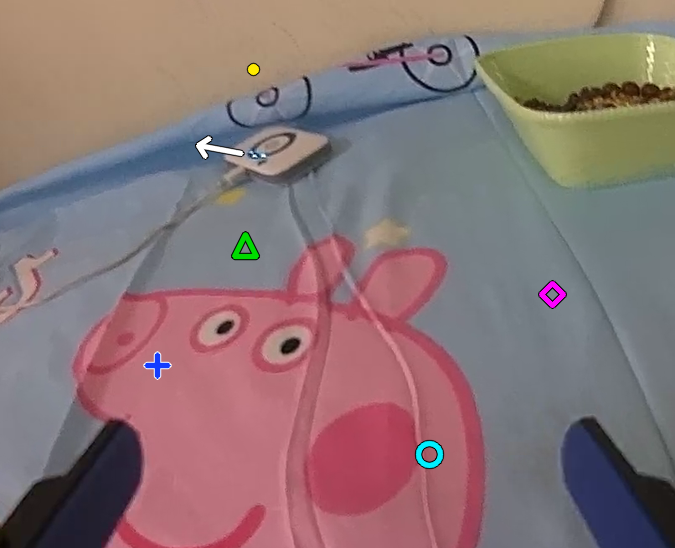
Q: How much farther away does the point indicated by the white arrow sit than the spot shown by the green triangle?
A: 5.5 in
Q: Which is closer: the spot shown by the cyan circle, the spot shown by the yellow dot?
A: The spot shown by the cyan circle
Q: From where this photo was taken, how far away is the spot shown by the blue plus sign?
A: 10.1 in
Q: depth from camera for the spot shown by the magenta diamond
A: 8.6 in
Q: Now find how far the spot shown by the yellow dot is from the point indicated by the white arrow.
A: 3.6 in
